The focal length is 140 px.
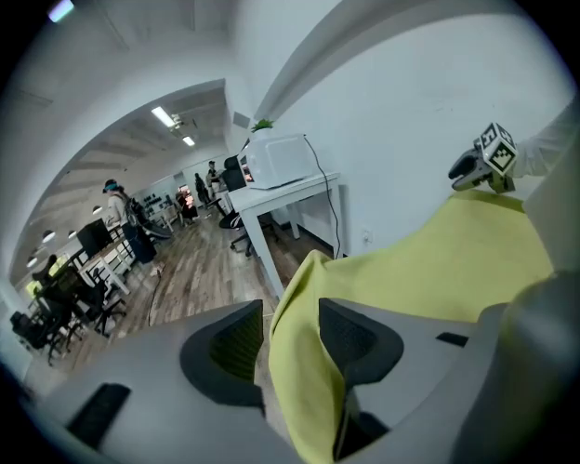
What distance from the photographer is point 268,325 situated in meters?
0.817

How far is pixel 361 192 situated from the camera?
0.738 m

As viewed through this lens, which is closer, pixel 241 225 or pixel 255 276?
pixel 255 276

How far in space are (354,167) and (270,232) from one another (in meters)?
1.461

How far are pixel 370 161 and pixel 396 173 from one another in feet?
0.487

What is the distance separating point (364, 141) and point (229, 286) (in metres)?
1.489

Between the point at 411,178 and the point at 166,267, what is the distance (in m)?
2.965

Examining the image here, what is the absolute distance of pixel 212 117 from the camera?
10.638 feet

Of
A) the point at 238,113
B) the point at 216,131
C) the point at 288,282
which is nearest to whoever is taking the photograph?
the point at 288,282

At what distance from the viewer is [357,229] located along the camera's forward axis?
0.887m

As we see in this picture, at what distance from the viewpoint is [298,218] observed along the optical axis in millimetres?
1725

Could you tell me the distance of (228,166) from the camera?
1.670 meters

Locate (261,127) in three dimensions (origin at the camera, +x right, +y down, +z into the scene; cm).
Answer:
(-17.4, -63.7, 73.6)

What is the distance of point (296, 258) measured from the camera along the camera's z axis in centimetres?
136.4

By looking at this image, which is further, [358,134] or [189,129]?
[189,129]

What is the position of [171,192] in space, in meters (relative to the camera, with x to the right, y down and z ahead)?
(-4.304, -1.423, 4.132)

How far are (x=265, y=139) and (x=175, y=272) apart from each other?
6.858 feet

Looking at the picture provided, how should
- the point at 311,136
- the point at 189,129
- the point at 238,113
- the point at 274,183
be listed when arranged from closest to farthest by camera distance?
the point at 274,183
the point at 311,136
the point at 238,113
the point at 189,129

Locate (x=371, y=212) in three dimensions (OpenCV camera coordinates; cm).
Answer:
(46.1, -11.1, 72.8)

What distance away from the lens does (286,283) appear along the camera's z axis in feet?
3.643

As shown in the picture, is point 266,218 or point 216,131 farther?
point 216,131

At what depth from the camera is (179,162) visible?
392.4 cm

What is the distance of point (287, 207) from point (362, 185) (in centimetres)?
92.9
